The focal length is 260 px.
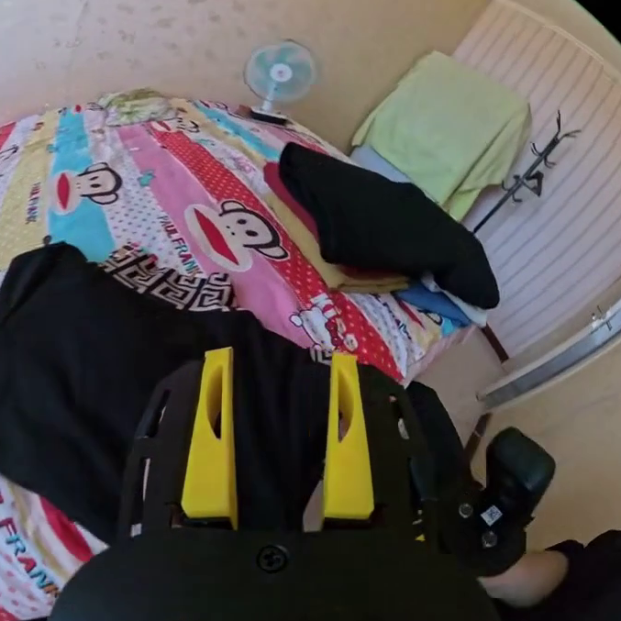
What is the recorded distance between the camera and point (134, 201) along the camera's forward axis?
0.428 metres

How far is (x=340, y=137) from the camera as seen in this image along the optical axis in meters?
2.182

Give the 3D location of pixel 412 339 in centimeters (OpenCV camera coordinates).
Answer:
(19.9, 5.2, 48.5)

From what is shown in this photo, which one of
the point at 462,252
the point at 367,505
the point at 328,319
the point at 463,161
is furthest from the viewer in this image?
the point at 463,161

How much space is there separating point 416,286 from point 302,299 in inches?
12.29

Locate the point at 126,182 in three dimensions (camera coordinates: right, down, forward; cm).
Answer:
(-39.7, -31.0, 45.9)

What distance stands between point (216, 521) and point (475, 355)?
2768 mm

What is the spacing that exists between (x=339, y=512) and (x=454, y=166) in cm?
246.6

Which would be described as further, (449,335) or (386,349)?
(449,335)

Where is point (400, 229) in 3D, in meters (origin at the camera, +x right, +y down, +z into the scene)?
(0.164, -0.150, 0.457)

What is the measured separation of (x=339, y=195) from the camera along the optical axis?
0.425 m

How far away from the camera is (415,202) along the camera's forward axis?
21.09 inches

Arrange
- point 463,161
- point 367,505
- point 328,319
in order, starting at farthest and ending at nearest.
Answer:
point 463,161, point 328,319, point 367,505

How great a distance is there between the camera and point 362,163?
2.297m

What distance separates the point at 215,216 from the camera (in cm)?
47.9

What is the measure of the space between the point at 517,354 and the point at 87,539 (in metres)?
3.284

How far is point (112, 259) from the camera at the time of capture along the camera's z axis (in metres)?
0.299

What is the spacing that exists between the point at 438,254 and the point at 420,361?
219 millimetres

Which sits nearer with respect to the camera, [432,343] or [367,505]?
[367,505]

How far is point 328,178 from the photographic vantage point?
1.479 ft

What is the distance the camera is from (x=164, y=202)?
0.459 m

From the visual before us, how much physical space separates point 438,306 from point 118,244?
0.660 metres

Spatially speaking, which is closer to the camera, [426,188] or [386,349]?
[386,349]
